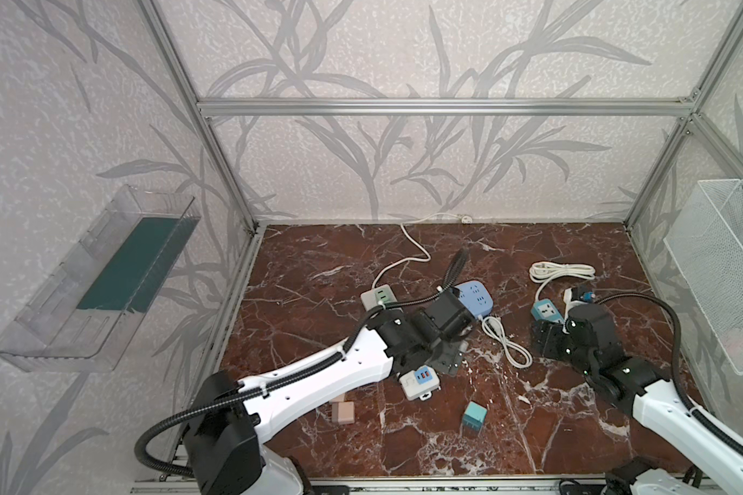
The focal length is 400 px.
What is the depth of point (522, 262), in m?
1.149
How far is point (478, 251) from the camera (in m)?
1.182
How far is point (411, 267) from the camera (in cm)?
114.5
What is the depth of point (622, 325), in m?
1.019
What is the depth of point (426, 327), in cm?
60.0
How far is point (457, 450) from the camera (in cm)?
82.7
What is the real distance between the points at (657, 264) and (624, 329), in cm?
29.5
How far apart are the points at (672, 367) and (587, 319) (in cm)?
13.0
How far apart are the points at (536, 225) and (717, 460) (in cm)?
85.2
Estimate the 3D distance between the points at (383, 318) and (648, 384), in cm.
38.9
